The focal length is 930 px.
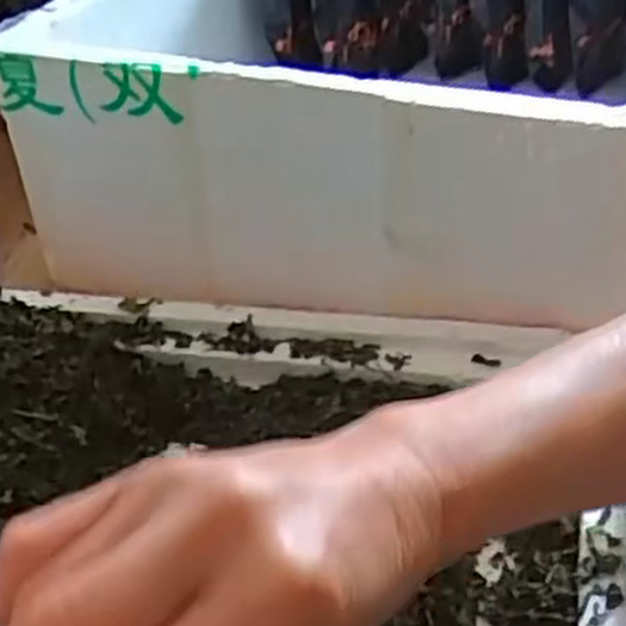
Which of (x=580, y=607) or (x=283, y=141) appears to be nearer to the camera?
(x=580, y=607)

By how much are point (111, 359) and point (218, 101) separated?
5.72 inches

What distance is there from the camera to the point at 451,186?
1.515 feet

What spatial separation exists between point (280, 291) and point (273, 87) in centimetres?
11.9

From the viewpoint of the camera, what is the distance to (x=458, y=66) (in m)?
0.813

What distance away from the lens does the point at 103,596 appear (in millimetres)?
195

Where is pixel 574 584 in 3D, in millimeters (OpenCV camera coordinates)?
(105, 110, 369)

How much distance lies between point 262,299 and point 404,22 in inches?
13.81

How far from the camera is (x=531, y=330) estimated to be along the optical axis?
47.8cm

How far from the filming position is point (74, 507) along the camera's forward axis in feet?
0.739

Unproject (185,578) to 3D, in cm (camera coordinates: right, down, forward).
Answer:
(-2.7, 5.7, 19.6)

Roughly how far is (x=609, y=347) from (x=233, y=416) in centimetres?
21.9

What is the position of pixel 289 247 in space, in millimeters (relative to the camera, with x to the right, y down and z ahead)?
(-13, -35, 527)

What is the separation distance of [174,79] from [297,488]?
12.53 inches

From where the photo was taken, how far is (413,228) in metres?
0.487

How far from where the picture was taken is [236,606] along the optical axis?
0.634ft

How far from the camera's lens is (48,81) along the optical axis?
51.9cm

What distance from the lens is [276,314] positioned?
0.505m

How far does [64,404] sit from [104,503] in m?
0.252

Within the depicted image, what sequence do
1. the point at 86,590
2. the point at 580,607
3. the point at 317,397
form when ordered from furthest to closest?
1. the point at 317,397
2. the point at 580,607
3. the point at 86,590

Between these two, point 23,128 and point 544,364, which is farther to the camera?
point 23,128

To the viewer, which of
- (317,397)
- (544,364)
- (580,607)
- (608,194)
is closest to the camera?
(544,364)

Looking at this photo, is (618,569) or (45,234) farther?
(45,234)
